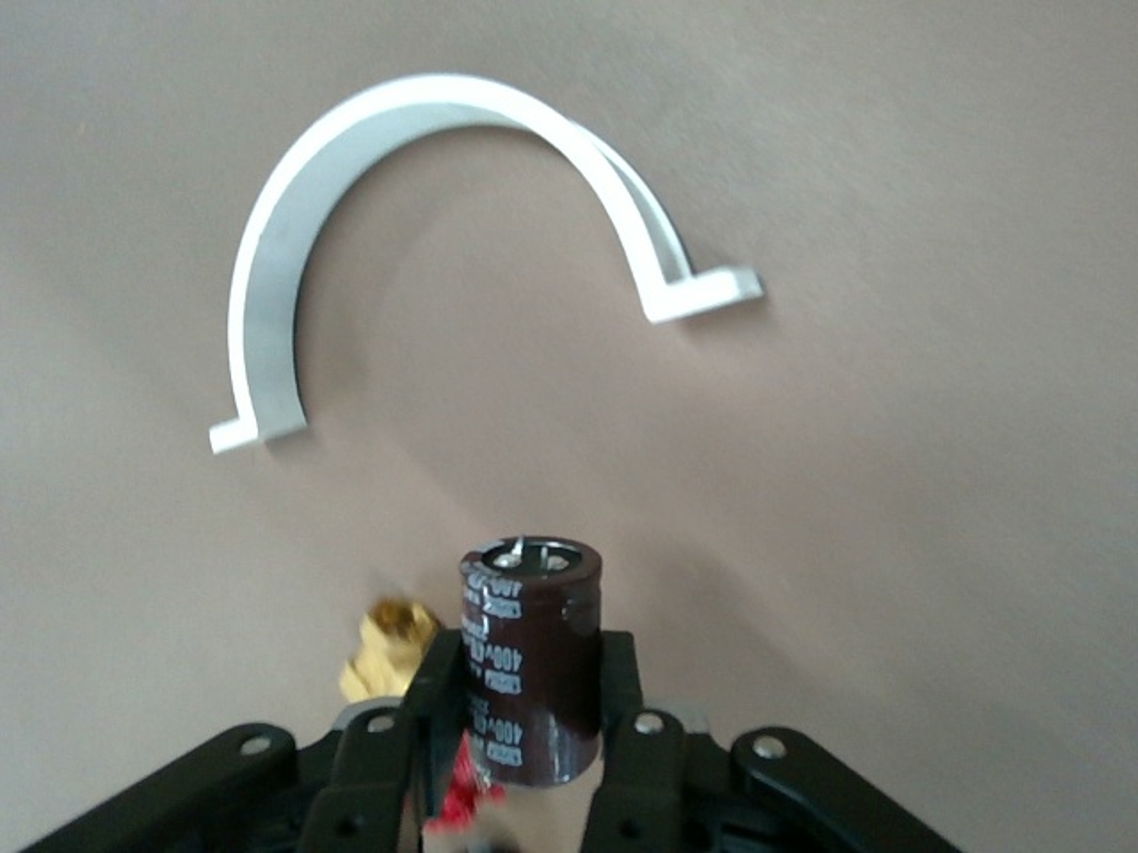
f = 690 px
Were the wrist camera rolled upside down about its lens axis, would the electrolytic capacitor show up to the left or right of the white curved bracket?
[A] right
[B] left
[B]

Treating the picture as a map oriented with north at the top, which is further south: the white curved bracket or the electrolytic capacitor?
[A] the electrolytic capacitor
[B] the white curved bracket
[A]

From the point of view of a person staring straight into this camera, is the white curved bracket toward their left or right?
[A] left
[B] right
[B]

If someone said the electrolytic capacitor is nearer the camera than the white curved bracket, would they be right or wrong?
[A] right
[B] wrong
[A]

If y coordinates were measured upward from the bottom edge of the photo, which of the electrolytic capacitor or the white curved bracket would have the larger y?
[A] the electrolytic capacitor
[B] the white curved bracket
[B]

